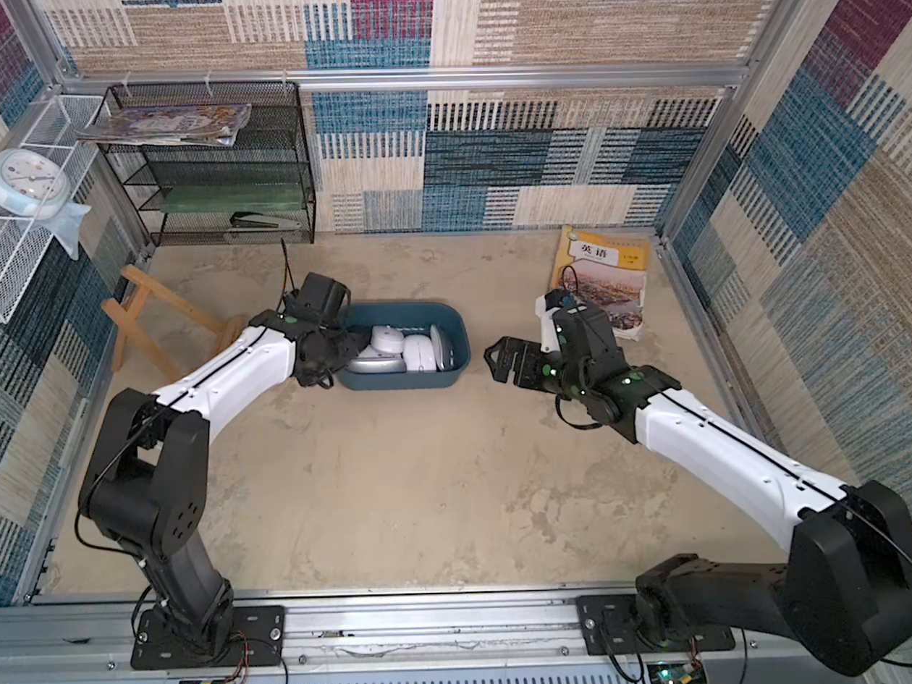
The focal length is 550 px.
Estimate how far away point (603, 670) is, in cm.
72.4
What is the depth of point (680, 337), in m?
1.065
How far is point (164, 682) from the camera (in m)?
0.718
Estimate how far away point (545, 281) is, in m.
1.133
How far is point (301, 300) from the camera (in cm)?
73.9
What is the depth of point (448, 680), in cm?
71.8
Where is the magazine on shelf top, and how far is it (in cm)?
(167, 120), 91.8 cm
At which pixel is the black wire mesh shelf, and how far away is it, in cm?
(257, 189), 113.8 cm
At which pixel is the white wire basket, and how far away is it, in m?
(34, 179), 0.767 m
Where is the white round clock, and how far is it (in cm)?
(27, 181), 76.2 cm
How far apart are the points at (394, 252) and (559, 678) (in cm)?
78.6
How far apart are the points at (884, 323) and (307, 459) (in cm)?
85.1
